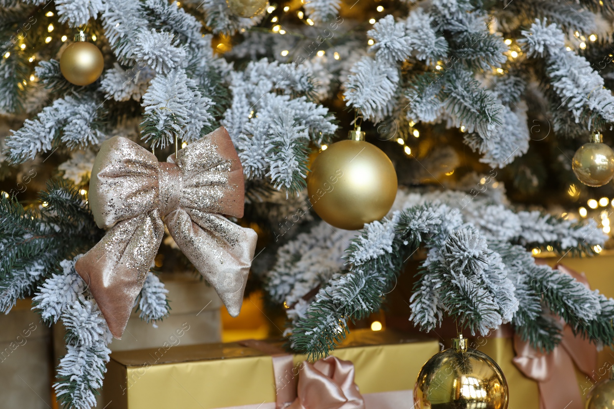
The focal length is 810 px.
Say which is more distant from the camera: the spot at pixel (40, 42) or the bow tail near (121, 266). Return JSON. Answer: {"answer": "spot at pixel (40, 42)"}
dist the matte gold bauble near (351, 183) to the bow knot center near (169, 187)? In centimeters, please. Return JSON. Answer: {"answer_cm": 17}
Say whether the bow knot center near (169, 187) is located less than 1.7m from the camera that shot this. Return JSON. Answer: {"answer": true}
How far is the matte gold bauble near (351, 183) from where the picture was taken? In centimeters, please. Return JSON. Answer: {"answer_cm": 75}
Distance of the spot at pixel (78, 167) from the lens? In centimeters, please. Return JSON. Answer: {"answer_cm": 80}
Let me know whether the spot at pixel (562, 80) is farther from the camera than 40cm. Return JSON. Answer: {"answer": true}
